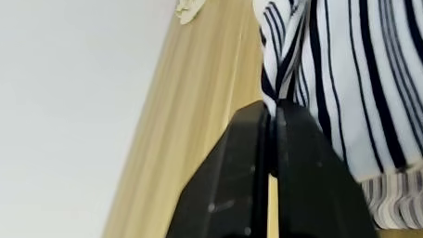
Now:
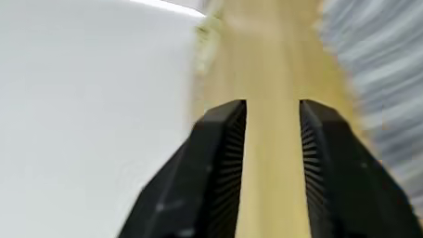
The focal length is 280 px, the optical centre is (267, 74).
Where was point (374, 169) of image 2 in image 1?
on the gripper
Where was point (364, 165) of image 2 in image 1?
on the gripper
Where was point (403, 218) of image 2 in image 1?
on the gripper
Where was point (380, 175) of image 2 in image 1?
on the gripper
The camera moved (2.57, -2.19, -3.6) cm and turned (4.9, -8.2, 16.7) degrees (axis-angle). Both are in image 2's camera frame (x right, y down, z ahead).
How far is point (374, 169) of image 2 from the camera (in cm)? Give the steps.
Same point in image 1: it moves with the camera, so can't triangulate
Estimated depth ≈ 6.3 cm
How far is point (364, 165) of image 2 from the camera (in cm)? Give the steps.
Same point in image 1: it moves with the camera, so can't triangulate
Estimated depth ≈ 6.3 cm
